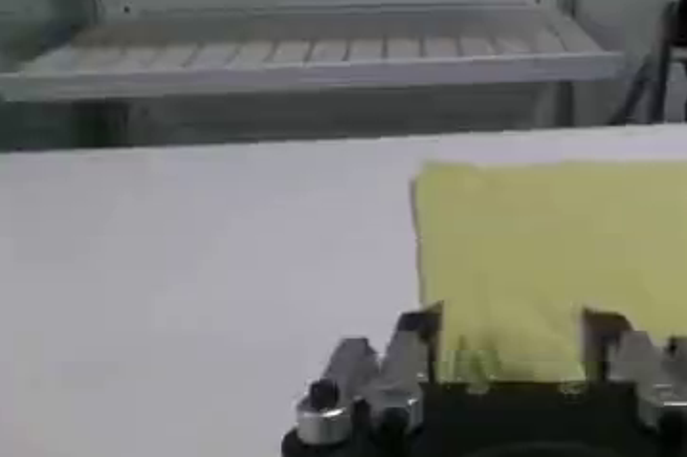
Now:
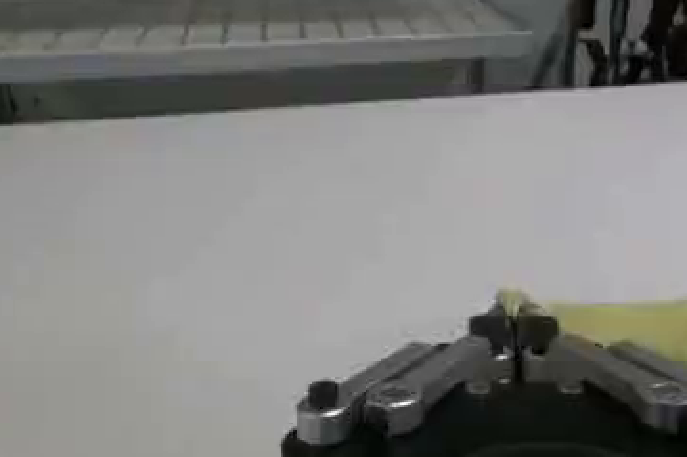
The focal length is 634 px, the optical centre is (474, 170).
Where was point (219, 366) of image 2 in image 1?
[217, 447]
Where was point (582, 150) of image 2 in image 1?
[659, 199]
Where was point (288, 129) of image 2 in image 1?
[345, 163]
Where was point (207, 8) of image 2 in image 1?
[299, 26]
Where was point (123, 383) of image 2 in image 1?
out of view
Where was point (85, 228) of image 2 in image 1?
[124, 268]
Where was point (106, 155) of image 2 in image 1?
[163, 187]
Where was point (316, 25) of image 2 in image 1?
[402, 44]
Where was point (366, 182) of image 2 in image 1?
[414, 229]
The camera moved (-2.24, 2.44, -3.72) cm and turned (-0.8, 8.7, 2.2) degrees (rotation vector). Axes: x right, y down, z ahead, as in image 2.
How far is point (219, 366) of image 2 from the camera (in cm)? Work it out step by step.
Match in image 1: (217, 447)
Lens distortion: small
With the camera's turn undone = (217, 447) rotated by (0.8, -8.7, -2.2) degrees = (111, 469)
Shift in x = 111 - 219 = -108 px
Pixels from centre = 111 - 474 = -363 px
Depth = (focal length * move right - pixels from centre * move ahead) / shift = (634 * (-2.24) - (-363) * (-3.72)) / (-108) = (-1420.16 - 1350.36) / (-108) = -2770.52 / (-108) = 25.7 cm
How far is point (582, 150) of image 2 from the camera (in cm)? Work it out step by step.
Match in image 1: (659, 199)
Lens distortion: small
With the camera's turn undone = (659, 199) rotated by (0.8, -8.7, -2.2) degrees = (559, 184)
Shift in y = 184 - 150 = 34 px
Pixels from centre = 184 - 170 = 14 px
Depth = (focal length * move down - pixels from centre * move ahead) / shift = (634 * 2.44 - 14 * (-3.72)) / 34 = (1546.96 - (-52.08)) / 34 = 1599.04 / 34 = 47.0 cm
